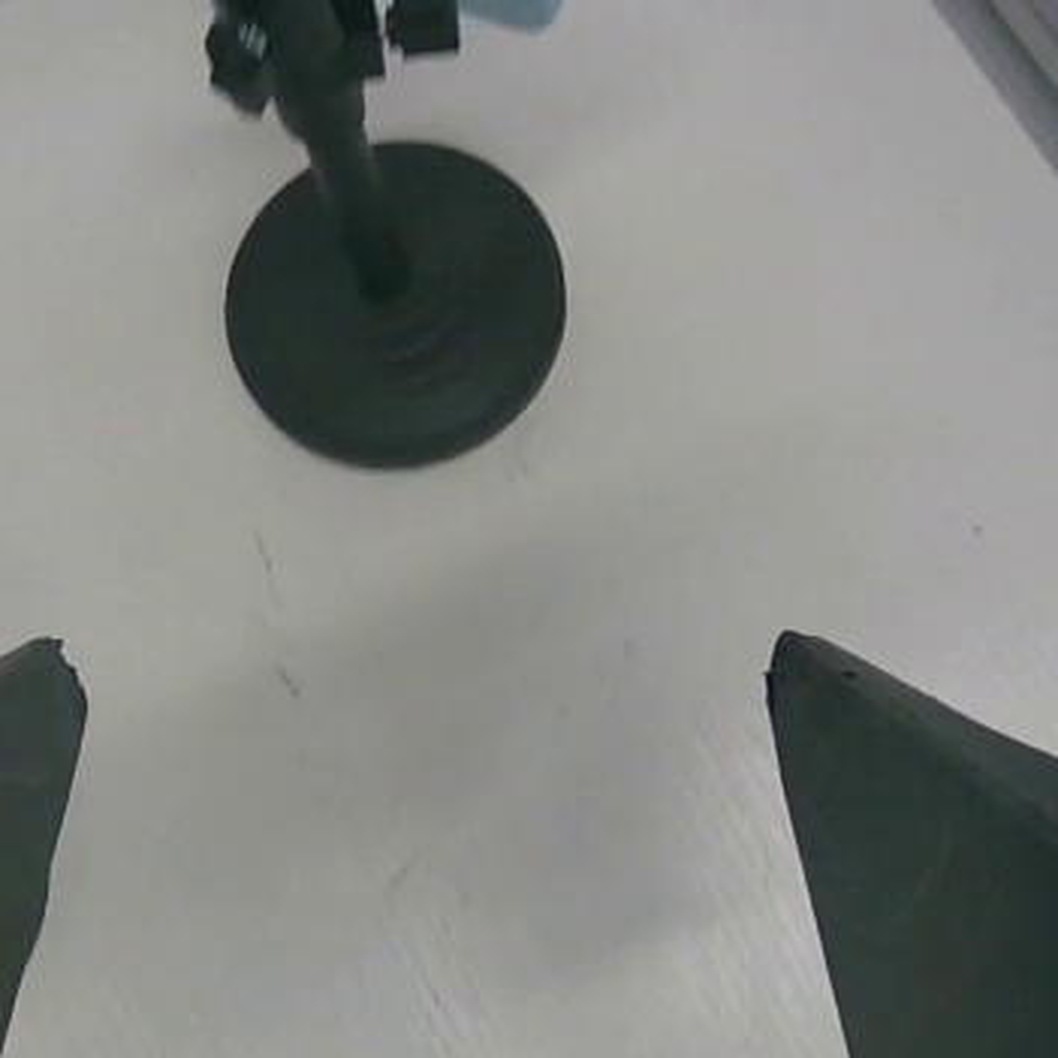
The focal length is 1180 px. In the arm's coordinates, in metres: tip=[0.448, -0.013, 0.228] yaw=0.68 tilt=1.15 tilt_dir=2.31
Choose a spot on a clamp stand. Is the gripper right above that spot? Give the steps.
Clamp stand: at (393, 311)
Going straight down, the gripper lands at: (532, 761)
Offset right in the picture: about -0.040 m
Offset up in the picture: about 0.139 m
Picture right, in the arm's axes = (cos(yaw), sin(yaw)) = (cos(0.68), sin(0.68)) = (0.778, 0.629)
Picture up, in the arm's axes = (-sin(yaw), cos(yaw)) = (-0.629, 0.778)
Move = offset right * picture right + offset up * picture up = -0.040 * (0.778, 0.629) + 0.139 * (-0.629, 0.778) = (-0.119, 0.083) m
Goal = tip + move = (0.448, -0.013) + (-0.119, 0.083) = (0.329, 0.070) m
Length of the move = sqrt((-0.119)^2 + 0.083^2) = 0.145 m
Lined up (within 0.02 m)? 0.145 >= 0.02, so no
